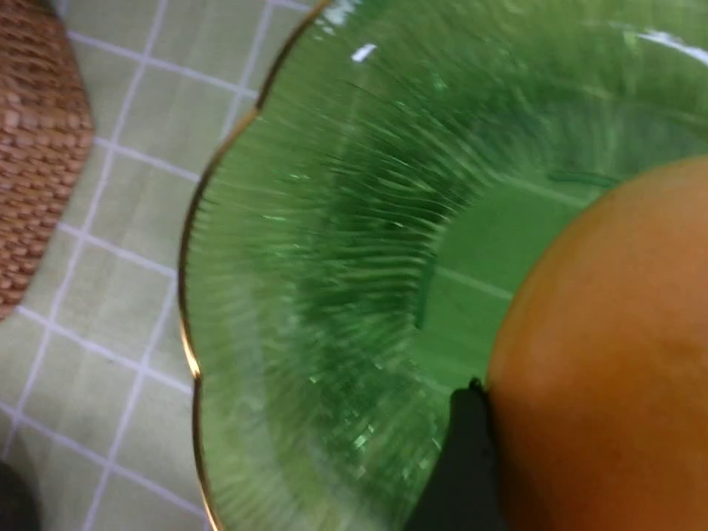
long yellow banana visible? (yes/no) No
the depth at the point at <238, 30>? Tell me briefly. That's 27.9 centimetres.
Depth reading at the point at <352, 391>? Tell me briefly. Roughly 23.6 centimetres.
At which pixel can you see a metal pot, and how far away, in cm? I can't see the metal pot here.
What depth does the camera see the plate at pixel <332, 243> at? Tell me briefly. Depth: 23.5 centimetres.
